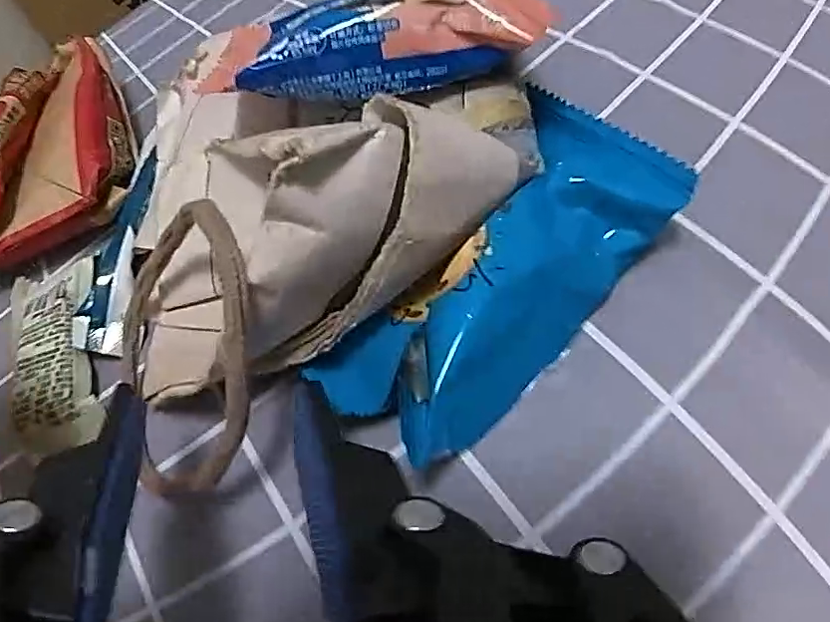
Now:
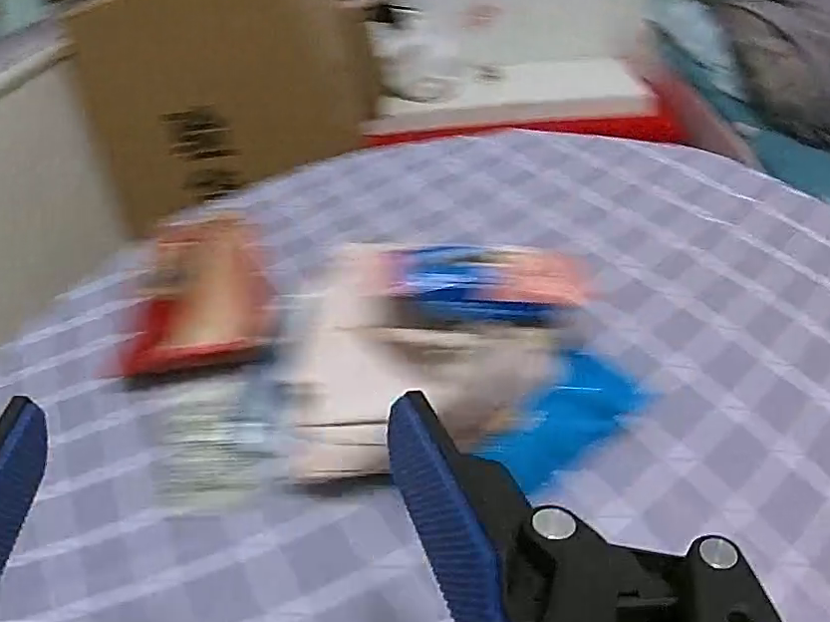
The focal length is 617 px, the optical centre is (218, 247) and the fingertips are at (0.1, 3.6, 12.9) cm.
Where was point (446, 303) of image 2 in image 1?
[332, 78]
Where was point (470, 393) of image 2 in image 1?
[377, 219]
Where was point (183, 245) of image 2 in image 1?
[16, 95]
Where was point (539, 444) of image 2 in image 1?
[544, 286]
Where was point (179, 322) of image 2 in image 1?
[24, 192]
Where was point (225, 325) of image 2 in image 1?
[72, 182]
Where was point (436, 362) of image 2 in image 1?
[323, 175]
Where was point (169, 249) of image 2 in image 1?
[4, 104]
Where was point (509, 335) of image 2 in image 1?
[438, 107]
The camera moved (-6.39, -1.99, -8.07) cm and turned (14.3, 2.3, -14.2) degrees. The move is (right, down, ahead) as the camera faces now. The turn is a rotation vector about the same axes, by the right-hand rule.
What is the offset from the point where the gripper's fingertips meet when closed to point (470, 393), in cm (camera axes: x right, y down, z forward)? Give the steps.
In image 1: (377, 219)
Lens distortion: too large to triangulate
Estimated depth ≈ 18.9 cm
Right of the camera ≈ 8.4 cm
Down from the camera ≈ 4.8 cm
From the fingertips = (right, down, depth) − fingertips = (8.4, 4.8, 18.9) − (0.1, 3.6, 12.9) = (8.3, 1.2, 6.0) cm
Between the fingers? no
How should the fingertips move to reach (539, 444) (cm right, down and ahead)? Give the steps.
In image 1: (544, 286)
Lens distortion: too large to triangulate
Estimated depth ≈ 18.3 cm
Right of the camera ≈ 11.0 cm
Down from the camera ≈ 6.7 cm
From the fingertips = (right, down, depth) − fingertips = (11.0, 6.7, 18.3) − (0.1, 3.6, 12.9) = (10.9, 3.1, 5.4) cm
Between the fingers? no
